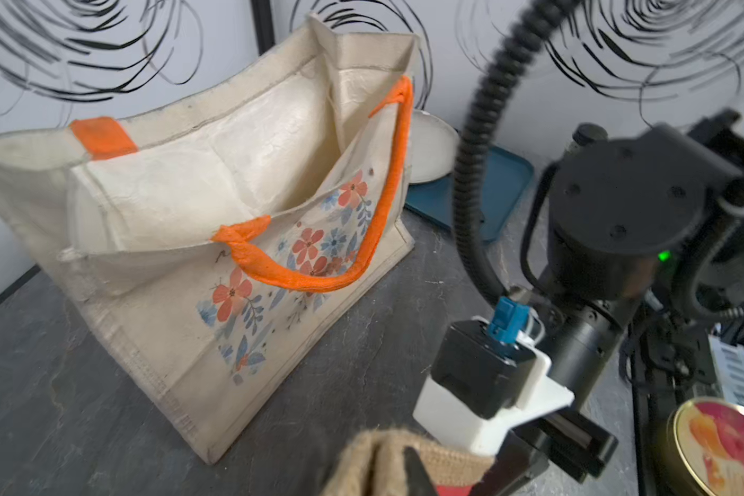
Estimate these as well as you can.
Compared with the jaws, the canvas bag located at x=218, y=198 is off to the left.
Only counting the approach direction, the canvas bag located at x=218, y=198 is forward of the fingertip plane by 26 cm.
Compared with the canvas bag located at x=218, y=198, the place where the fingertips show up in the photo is lower.
